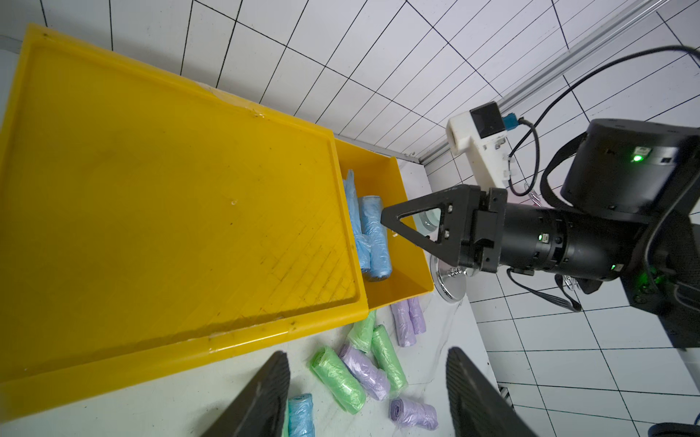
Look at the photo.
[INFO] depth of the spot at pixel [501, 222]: 0.193 metres
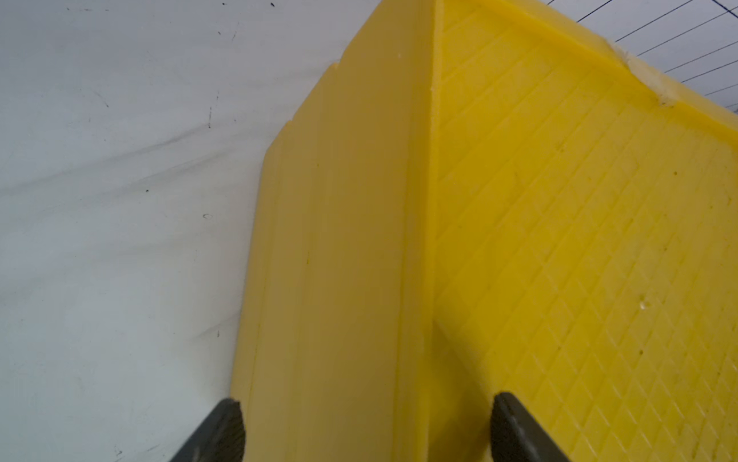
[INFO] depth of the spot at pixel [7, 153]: 0.225 metres
